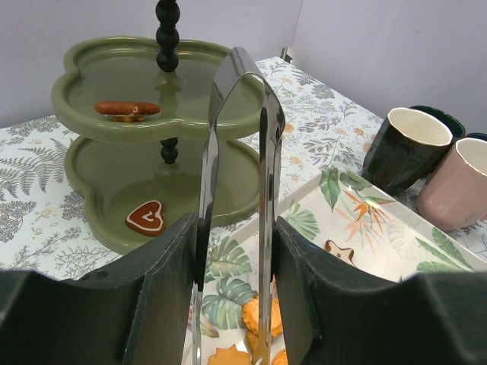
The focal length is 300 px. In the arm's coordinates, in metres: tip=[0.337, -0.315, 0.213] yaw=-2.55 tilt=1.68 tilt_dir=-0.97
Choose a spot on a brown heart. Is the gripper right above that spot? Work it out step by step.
Brown heart: at (146, 218)
Where the gripper would land: (209, 345)
Gap right in the picture: about -0.085 m
Gap up in the picture: about 0.132 m
Picture right, in the arm's axes = (cos(yaw), sin(yaw)) = (cos(-2.55), sin(-2.55)) = (-0.830, -0.558)
Picture up, in the arm's axes = (-sin(yaw), cos(yaw)) = (0.558, -0.830)
Move = gap right * picture right + gap up * picture up = -0.085 * (-0.830, -0.558) + 0.132 * (0.558, -0.830) = (0.144, -0.062) m
New position = tip + move = (0.337, -0.315) + (0.144, -0.062) = (0.481, -0.377) m
Length of the move = sqrt(0.144^2 + (-0.062)^2) = 0.157 m
Lined up (within 0.02 m)? 0.157 >= 0.02, so no
